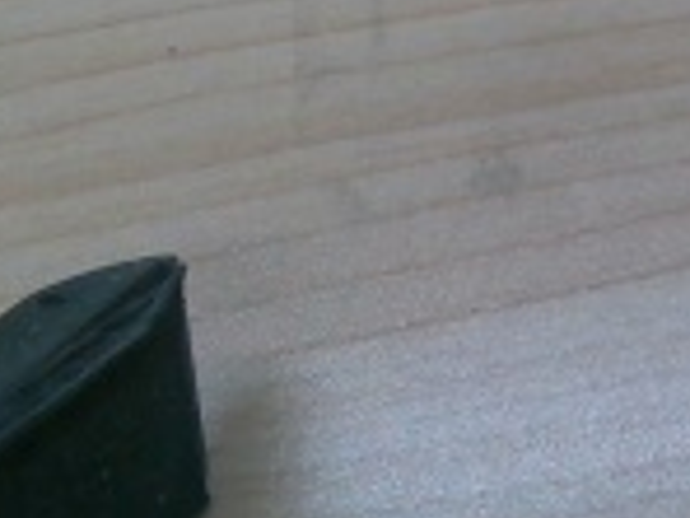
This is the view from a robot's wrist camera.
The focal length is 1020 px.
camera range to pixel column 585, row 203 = 11.0 centimeters
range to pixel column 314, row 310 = 11.2 centimeters
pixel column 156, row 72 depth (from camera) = 12.9 centimeters
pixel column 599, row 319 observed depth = 10.5 centimeters
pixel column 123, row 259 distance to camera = 12.0 centimeters
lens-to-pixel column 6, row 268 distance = 12.2 centimeters
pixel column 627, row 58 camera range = 11.6 centimeters
